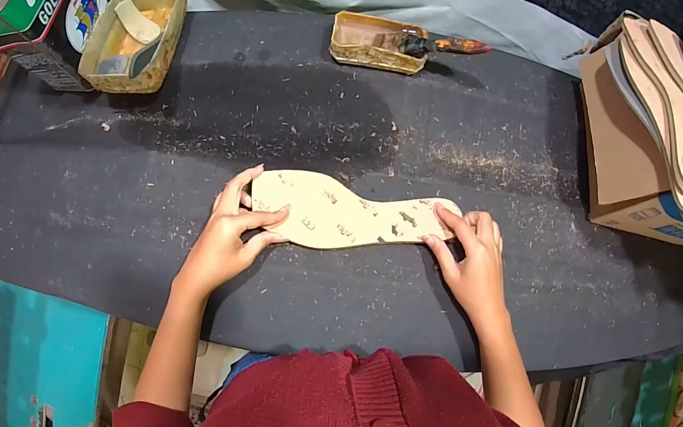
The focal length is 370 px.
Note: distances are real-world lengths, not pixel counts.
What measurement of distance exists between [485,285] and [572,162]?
0.304m

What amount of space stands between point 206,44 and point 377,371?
0.469m

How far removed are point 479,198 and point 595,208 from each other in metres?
0.194

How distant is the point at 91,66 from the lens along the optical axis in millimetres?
392

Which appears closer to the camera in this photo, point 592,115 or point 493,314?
point 493,314

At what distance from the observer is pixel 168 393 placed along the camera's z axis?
0.325 meters

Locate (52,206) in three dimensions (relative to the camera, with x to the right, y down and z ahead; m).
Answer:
(-0.408, -0.012, 0.403)

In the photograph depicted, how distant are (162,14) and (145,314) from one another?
43.6 centimetres

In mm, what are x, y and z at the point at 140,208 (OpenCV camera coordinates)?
(-250, -7, 409)

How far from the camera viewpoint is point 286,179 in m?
0.411

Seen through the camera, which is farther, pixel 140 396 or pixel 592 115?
pixel 592 115

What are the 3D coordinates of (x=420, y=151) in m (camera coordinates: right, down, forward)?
(0.107, -0.083, 0.482)

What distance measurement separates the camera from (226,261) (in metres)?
0.353

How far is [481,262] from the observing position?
362 mm

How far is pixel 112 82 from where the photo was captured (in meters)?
0.379

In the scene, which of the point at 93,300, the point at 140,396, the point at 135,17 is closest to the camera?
the point at 140,396

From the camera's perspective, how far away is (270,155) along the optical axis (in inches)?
17.58

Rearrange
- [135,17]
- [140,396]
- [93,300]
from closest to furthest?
[140,396] → [93,300] → [135,17]

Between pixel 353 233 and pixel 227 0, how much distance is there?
0.711 meters

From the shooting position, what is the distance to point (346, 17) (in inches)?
17.74

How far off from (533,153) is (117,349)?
45.74 inches

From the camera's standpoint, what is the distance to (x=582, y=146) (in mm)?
488

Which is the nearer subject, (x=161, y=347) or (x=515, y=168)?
(x=161, y=347)
